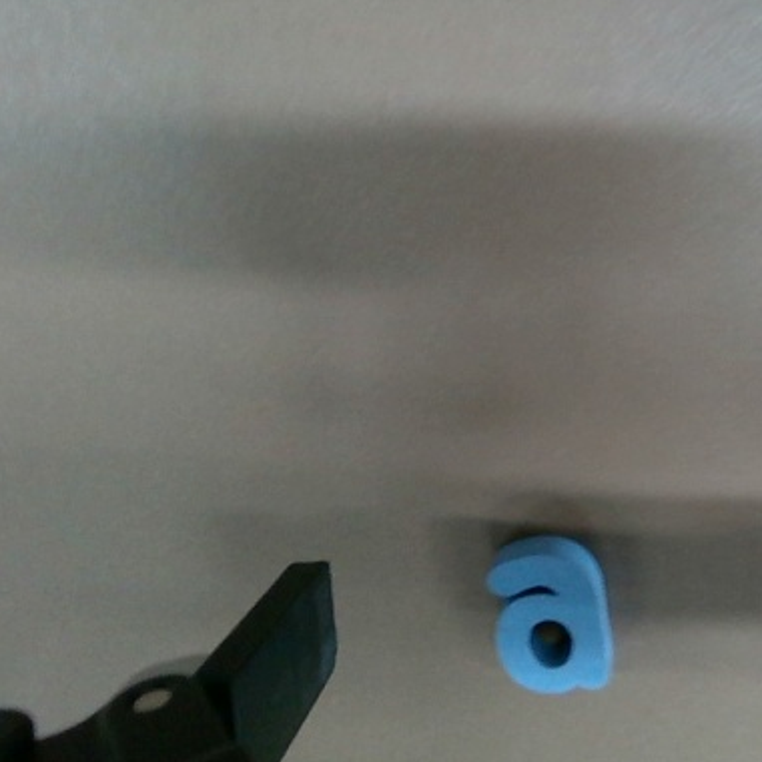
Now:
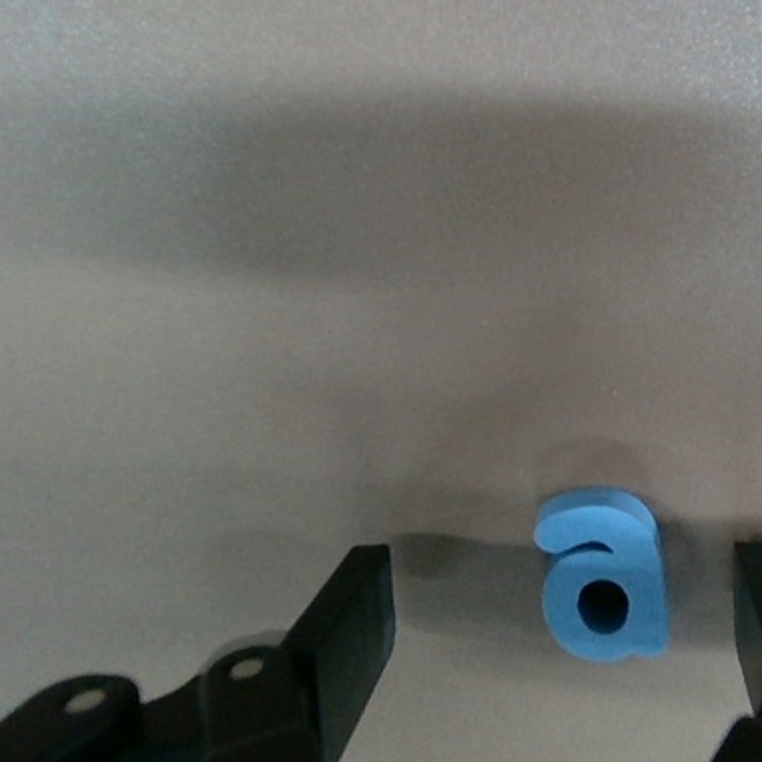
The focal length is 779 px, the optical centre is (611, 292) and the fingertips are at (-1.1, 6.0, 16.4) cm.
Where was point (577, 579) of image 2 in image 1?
[526, 619]
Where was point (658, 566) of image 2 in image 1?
[603, 602]
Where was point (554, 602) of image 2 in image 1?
[507, 638]
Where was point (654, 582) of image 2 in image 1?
[598, 620]
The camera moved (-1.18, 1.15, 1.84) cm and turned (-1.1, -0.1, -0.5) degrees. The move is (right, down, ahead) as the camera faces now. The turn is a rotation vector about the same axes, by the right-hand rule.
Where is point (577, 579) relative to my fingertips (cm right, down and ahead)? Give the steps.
In image 1: (526, 619)
Lens distortion: small
Corrected for the turn = (526, 619) rotated by (1.1, 0.1, 0.5) degrees = (525, 601)
Disparity in x = 525 − 577 = -52 px
Pixels from centre = 525 − 611 = -86 px
Depth = (focal length × move right − pixels from centre × move ahead) / disparity = (779 × (-1.18) − (-86) × 1.84) / (-52) = (-919.22 − (-158.24)) / (-52) = -760.98 / (-52) = 14.6 cm
Right of the camera = (x − centre x) × depth / focal length = (577 − 611) × 14.6 / 779 = -0.6 cm
Down from the camera = (y − centre y) × depth / focal length = (579 − 292) × 14.6 / 779 = 5.4 cm
From the fingertips = (right, down, depth) − fingertips = (-0.6, 5.4, 14.6) − (-1.1, 6.0, 16.4) = (0.5, -0.6, -1.8) cm
Would the fingertips close on that exact spot? yes
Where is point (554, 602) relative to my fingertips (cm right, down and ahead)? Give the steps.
In image 1: (507, 638)
Lens distortion: small
Corrected for the turn = (507, 638) rotated by (1.1, 0.1, 0.5) degrees = (506, 619)
Disparity in x = 506 − 554 = -48 px
Pixels from centre = 506 − 611 = -105 px
Depth = (focal length × move right − pixels from centre × move ahead) / disparity = (779 × (-1.18) − (-105) × 1.84) / (-48) = (-919.22 − (-193.2)) / (-48) = -726.02 / (-48) = 15.1 cm
Right of the camera = (x − centre x) × depth / focal length = (554 − 611) × 15.1 / 779 = -1.1 cm
Down from the camera = (y − centre y) × depth / focal length = (602 − 292) × 15.1 / 779 = 6.0 cm
From the fingertips = (right, down, depth) − fingertips = (-1.1, 6.0, 15.1) − (-1.1, 6.0, 16.4) = (0.0, 0.0, -1.3) cm
Would the fingertips close on that exact spot? yes
